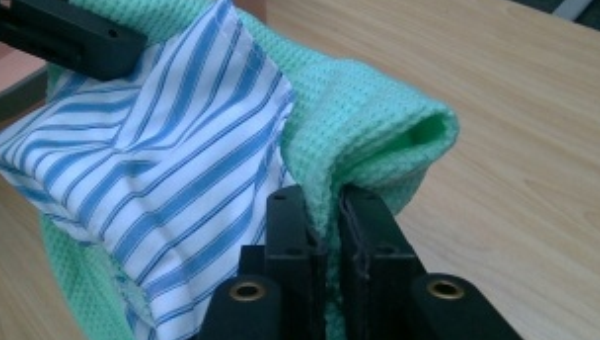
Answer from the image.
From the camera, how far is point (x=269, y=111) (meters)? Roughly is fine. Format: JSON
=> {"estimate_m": 0.13}
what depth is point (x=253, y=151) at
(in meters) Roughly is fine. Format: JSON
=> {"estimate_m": 0.13}
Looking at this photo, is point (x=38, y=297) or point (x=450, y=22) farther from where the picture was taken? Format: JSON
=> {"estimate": "point (x=450, y=22)"}
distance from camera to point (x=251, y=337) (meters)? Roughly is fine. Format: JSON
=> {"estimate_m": 0.06}
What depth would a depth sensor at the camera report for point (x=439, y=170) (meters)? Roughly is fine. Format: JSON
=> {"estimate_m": 0.30}
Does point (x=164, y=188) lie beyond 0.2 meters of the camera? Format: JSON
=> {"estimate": false}
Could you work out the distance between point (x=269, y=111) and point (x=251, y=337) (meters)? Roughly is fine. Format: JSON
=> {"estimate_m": 0.08}
